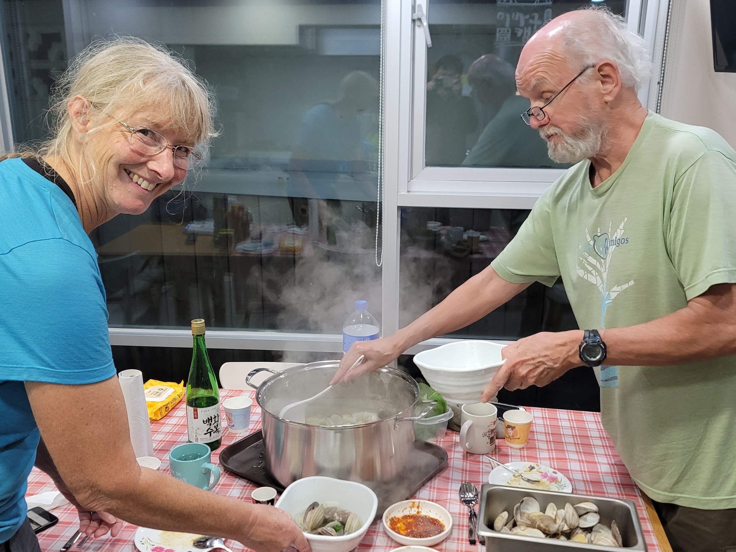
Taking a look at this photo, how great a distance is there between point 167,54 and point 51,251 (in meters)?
0.46

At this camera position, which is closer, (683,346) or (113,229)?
(683,346)

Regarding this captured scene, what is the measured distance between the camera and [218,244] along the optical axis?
332cm

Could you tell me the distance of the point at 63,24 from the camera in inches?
123

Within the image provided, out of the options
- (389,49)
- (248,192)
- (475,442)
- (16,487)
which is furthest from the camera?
(248,192)

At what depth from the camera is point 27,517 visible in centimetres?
128

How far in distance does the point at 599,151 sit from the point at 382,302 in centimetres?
162

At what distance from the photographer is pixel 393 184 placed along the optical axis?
281cm

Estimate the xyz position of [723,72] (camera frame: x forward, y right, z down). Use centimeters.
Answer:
(219, 124, -71)

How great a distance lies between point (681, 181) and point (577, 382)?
81.2 inches

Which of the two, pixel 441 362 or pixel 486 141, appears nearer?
pixel 441 362

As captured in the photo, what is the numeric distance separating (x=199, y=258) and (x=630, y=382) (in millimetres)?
2483

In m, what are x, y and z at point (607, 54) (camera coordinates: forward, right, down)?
(1.40, 0.53, -0.49)

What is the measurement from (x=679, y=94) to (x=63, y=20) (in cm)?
287

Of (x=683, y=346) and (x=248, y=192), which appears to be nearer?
(x=683, y=346)

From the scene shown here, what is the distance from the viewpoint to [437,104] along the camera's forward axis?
9.44ft

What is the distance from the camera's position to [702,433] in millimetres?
1350

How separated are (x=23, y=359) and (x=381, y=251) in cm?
215

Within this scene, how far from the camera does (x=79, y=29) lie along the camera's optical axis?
123 inches

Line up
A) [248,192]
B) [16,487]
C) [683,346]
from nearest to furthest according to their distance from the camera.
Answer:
1. [16,487]
2. [683,346]
3. [248,192]

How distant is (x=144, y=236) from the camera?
11.1 feet

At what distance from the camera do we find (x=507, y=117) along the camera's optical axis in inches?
114

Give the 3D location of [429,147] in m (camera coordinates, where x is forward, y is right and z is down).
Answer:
(2.91, 0.29, -0.59)
